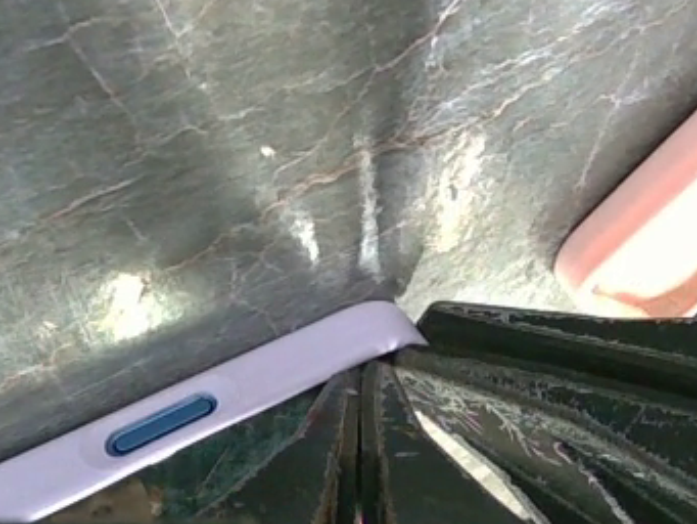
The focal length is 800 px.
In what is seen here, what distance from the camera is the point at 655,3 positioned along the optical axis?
13.5 cm

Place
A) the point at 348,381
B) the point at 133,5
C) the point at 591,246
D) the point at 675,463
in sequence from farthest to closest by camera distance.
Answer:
1. the point at 591,246
2. the point at 348,381
3. the point at 675,463
4. the point at 133,5

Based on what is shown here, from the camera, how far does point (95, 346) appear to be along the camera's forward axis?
122 millimetres

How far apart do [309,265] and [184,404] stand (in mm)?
31

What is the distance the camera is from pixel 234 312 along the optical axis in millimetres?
134

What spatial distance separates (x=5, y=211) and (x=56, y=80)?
19 millimetres

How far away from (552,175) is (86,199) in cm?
9.3

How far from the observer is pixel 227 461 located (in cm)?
14.0

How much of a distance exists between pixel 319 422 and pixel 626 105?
0.290 ft

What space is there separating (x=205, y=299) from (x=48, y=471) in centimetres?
3.7

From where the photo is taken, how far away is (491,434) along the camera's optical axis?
5.21 inches

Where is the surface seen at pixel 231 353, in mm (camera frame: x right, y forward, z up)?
(-21, 142, -16)

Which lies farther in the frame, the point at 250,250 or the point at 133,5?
the point at 250,250

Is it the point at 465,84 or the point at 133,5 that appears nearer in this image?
the point at 133,5

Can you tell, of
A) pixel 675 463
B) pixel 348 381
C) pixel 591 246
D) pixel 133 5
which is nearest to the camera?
pixel 133 5

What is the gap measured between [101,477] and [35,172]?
0.180ft

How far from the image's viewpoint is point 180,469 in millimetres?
134

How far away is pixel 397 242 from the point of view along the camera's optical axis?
146 millimetres

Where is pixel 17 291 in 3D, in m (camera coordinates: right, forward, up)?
(-0.044, 0.106, -0.004)

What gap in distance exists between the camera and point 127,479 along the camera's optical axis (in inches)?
5.05

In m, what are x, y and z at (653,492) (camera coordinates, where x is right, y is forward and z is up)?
(0.041, 0.106, -0.031)

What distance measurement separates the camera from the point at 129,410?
134 mm

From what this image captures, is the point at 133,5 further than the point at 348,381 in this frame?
No
